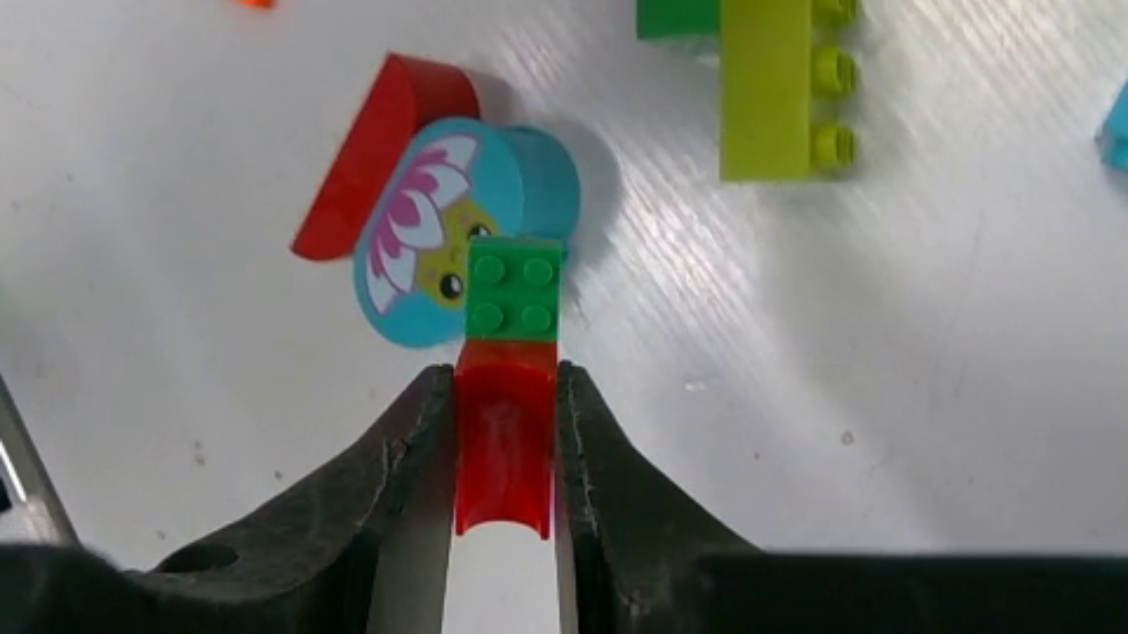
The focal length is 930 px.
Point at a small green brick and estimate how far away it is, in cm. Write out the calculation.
Location: (511, 271)
Edges: (513, 338), (517, 239)
Apparent size = sqrt((517 - 513)**2 + (338 - 239)**2) = 99 px
Real size ~ 1.6 cm
Distance from the camera = focal length * real size / apparent size = 930 * 1.6 / 99 = 15.0 cm
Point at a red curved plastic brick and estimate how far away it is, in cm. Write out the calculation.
Location: (417, 90)
Edges: (341, 257), (444, 64)
Apparent size = sqrt((444 - 341)**2 + (257 - 64)**2) = 219 px
Real size ~ 5.9 cm
Distance from the camera = focal length * real size / apparent size = 930 * 5.9 / 219 = 25.1 cm
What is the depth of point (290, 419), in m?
0.305
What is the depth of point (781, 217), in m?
0.224
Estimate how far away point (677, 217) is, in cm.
23.6
